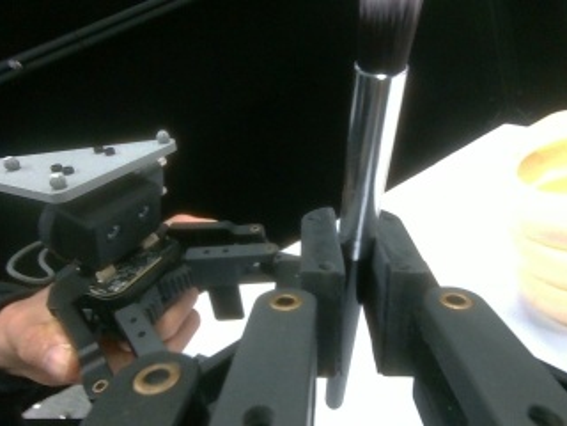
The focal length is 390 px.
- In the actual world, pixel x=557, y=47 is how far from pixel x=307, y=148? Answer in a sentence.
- The distance is about 36.5 in.
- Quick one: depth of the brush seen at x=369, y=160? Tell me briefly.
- Roughly 2.9 in.
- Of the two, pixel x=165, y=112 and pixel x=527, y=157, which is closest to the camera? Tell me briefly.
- Closer: pixel x=527, y=157
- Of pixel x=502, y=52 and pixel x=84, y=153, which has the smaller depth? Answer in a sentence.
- The nearer one is pixel x=84, y=153.
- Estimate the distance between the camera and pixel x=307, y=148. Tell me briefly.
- Roughly 40.0 in from the viewpoint.
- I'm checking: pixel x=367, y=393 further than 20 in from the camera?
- No
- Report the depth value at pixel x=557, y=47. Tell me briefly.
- About 46.8 in from the camera.
